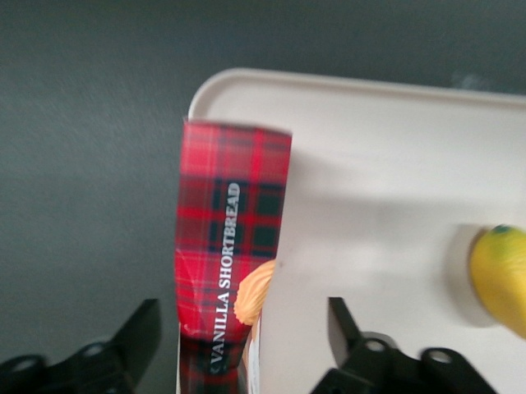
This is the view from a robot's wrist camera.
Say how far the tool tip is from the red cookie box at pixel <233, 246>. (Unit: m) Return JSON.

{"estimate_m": 0.063}

